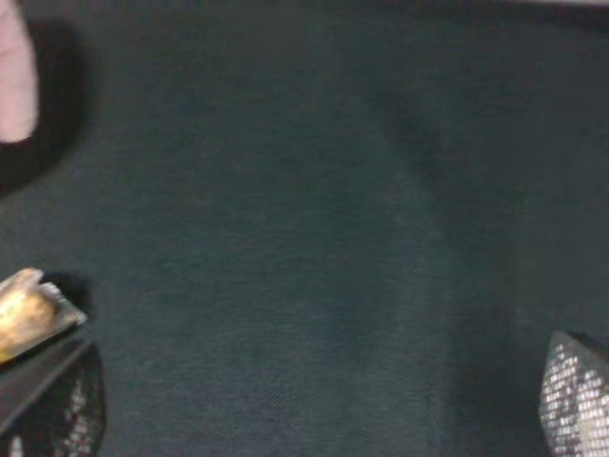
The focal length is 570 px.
Report the point-to-point distance between the point at column 31, row 37 and the point at column 329, row 408.
[A] 11.8 cm
[B] 31.4 cm
[C] 7.3 cm
[D] 19.3 cm
Answer: B
Distance between the point at column 515, row 367 and the point at column 405, row 429 please
[A] 16.9 cm
[B] 4.1 cm
[C] 8.3 cm
[D] 2.0 cm
Answer: C
What is the depth value of the point at column 31, row 37?
[A] 72.9 cm
[B] 20.2 cm
[C] 38.3 cm
[D] 10.6 cm
Answer: C
